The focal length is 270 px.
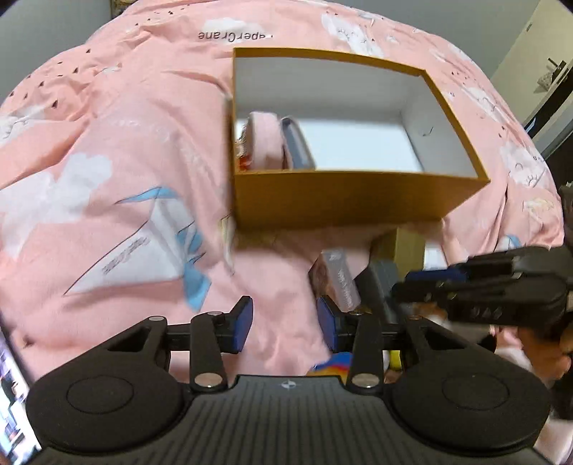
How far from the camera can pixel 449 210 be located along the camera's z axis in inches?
12.24

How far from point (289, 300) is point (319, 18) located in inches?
27.92

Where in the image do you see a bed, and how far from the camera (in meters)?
(107, 150), 0.176 meters

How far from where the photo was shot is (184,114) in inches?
10.50

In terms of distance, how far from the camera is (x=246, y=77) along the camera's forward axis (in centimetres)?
30.3

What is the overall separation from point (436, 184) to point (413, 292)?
119 millimetres

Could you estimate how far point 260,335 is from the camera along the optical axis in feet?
0.733

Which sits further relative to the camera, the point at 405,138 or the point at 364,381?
the point at 405,138

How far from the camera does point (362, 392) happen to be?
2.22 inches

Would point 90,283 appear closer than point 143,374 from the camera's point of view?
No

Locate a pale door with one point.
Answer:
(526, 53)

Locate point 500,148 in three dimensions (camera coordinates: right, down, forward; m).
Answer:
(0.429, -0.185, 0.391)

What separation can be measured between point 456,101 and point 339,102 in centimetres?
51.6

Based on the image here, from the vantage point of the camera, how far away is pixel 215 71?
0.330 meters

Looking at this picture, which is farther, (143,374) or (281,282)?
(281,282)

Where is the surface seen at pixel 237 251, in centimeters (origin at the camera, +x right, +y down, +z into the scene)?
(-5.4, 1.2, 26.8)

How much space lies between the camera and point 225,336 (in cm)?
8.7

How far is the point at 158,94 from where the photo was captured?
0.805 ft

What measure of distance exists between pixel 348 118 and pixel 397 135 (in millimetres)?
89
